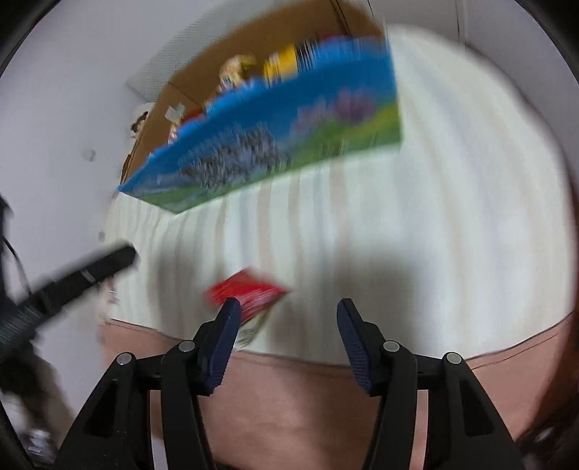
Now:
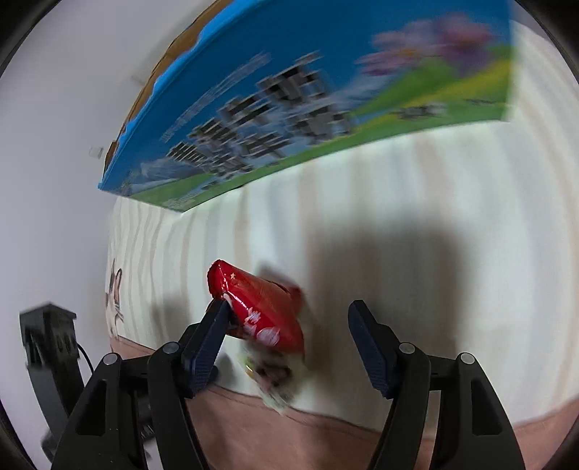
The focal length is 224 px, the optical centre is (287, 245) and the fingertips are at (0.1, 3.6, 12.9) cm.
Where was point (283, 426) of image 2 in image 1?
[244, 369]
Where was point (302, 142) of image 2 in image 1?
[261, 170]
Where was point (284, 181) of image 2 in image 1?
[250, 194]
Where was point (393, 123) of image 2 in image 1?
[318, 156]
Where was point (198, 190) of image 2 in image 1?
[193, 197]
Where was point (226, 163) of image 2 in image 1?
[214, 178]
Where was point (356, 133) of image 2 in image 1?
[295, 162]
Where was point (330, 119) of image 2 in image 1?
[277, 157]
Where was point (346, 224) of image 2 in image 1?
[285, 225]
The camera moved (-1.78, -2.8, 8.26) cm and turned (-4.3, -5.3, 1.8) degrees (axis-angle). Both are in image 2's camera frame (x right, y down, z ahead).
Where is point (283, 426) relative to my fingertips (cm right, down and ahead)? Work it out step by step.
Match in image 1: (244, 369)
Lens distortion: too large to triangulate
Estimated depth ≈ 15.5 cm
Right of the camera ≈ -0.4 cm
Down from the camera ≈ 16.6 cm
Offset = (right, down, depth) - fingertips = (-0.4, 16.6, 15.5) - (0.1, 3.6, 12.9) = (-0.5, 13.0, 2.6) cm
Between the fingers? no
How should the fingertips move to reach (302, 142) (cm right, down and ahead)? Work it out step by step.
Match in image 1: (261, 170)
Lens distortion: too large to triangulate
Estimated depth ≈ 13.5 cm
Right of the camera ≈ 1.0 cm
Down from the camera ≈ -6.7 cm
Offset = (right, down, depth) - fingertips = (1.0, -6.7, 13.5) - (0.1, 3.6, 12.9) = (0.9, -10.3, 0.6) cm
Between the fingers? no
